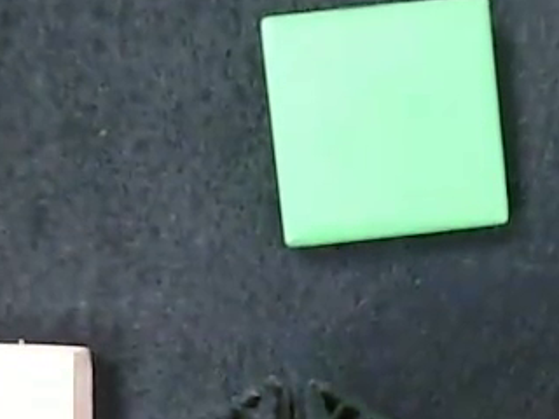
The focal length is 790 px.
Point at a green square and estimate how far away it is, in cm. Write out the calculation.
Position in the image: (385, 117)
Endpoints: (373, 3), (398, 236)
Size in pixels = √((398 − 373)² + (236 − 3)²) = 234 px
Physical size ≈ 3.7 cm
Depth = focal length × physical size ÷ size in pixels = 790 × 3.7 ÷ 234 = 12.5 cm
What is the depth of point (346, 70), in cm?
12.5
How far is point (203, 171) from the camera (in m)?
0.134
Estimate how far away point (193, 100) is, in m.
0.134
